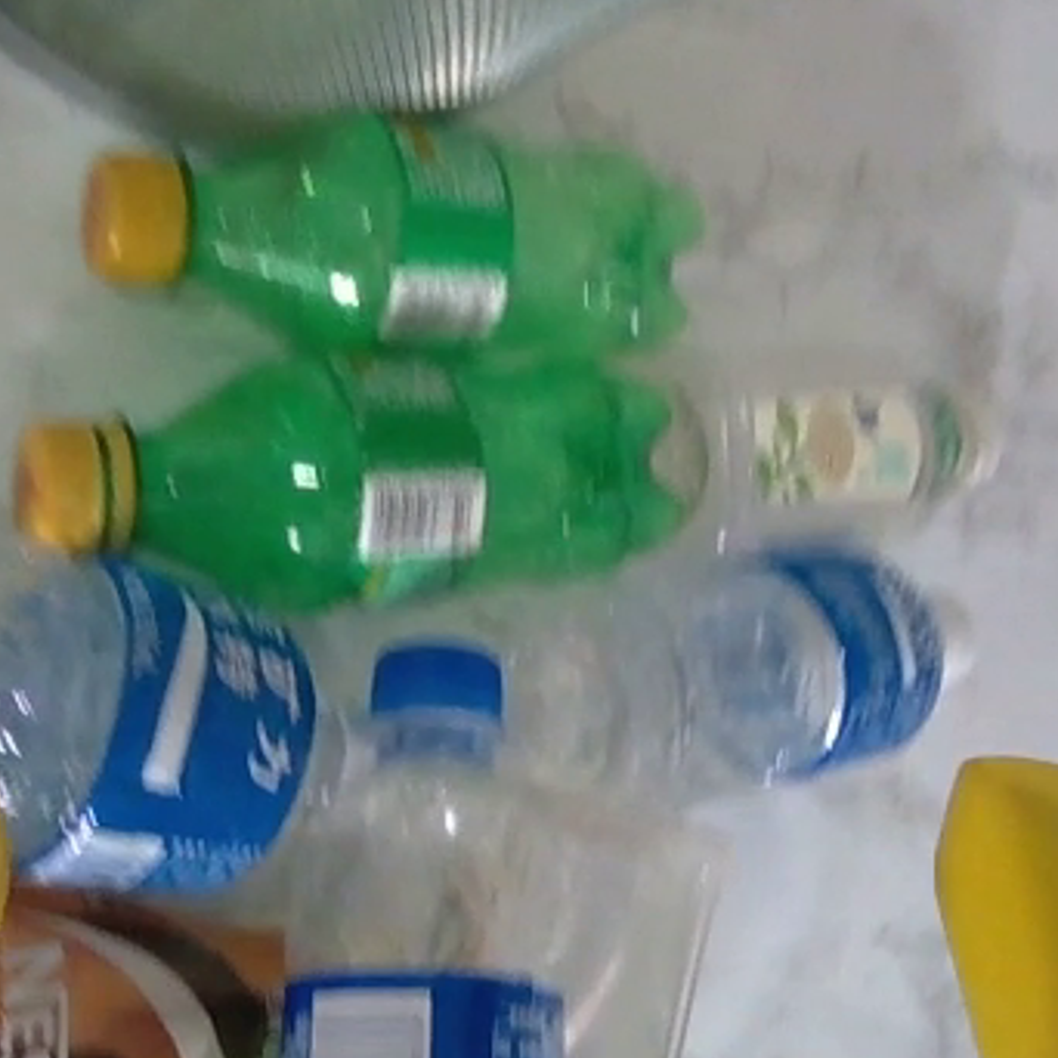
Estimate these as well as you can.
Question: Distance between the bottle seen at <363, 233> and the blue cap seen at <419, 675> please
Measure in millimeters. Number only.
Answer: 100

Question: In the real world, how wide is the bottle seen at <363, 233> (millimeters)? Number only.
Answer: 52

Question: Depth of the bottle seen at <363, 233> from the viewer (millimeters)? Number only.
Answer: 277

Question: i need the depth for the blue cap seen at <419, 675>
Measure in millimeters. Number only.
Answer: 268

